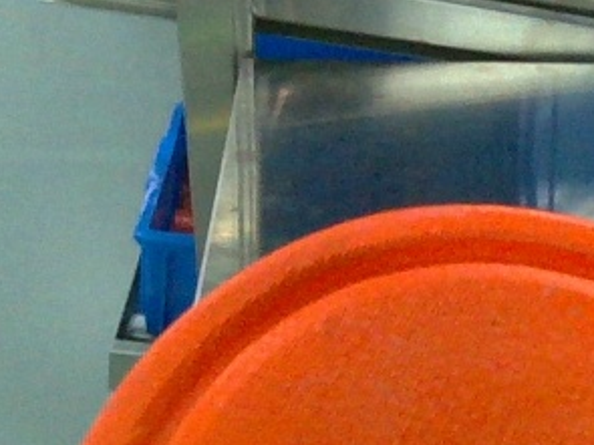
Range to the orange disc at (512, 441)? In this image, the depth of the orange disc at (512, 441) is roughly 8.0 centimetres.
Does the camera see the spot at pixel (162, 305) from a shorter distance than the spot at pixel (590, 427)? no
Please tell me the depth of the spot at pixel (381, 357) as seen from the camera. From the look of it, the spot at pixel (381, 357) is 8.2 centimetres from the camera.
